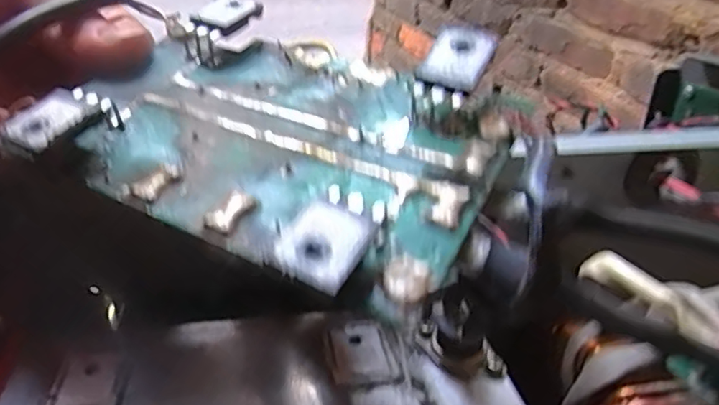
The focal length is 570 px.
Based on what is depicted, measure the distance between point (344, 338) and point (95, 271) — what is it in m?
0.098

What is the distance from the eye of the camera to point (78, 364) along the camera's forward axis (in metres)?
0.169

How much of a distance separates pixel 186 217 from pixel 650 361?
15.7 centimetres

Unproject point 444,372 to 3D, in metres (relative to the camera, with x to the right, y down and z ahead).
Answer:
(0.025, 0.051, 0.177)

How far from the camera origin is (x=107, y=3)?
0.192 meters

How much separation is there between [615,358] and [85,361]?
0.565 ft

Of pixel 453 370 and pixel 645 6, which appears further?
pixel 645 6

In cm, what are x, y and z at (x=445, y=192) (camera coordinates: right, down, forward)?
(2.0, -0.3, 13.5)

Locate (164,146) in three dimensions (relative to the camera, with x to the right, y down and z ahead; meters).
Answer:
(-0.053, -0.015, 0.150)

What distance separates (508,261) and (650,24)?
2.217 ft

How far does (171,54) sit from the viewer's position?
19.0 centimetres

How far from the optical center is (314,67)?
181mm

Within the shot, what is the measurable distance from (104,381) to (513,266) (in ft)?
0.397

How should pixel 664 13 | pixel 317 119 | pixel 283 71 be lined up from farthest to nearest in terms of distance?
1. pixel 664 13
2. pixel 283 71
3. pixel 317 119

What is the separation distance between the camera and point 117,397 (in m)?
0.161

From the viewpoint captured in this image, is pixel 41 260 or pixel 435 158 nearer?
pixel 435 158

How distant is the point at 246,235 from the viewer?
0.126 metres

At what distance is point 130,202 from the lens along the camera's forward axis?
0.135 metres

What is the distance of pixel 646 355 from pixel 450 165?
0.347ft

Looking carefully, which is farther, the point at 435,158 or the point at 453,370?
the point at 453,370

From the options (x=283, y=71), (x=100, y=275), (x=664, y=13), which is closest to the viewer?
(x=283, y=71)

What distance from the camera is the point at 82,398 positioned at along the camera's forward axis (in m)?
0.159

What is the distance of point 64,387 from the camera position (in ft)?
0.529
